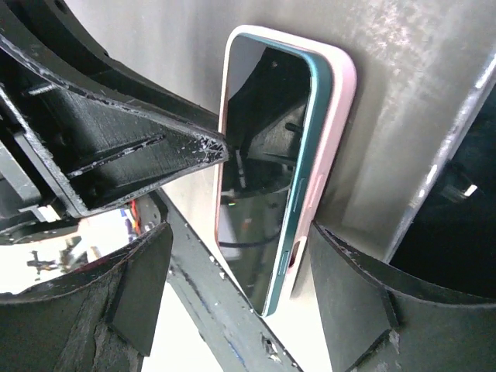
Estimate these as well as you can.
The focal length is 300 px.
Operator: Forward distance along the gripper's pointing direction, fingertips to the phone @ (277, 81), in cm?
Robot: 3.5 cm
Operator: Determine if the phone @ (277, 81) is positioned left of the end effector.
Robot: no
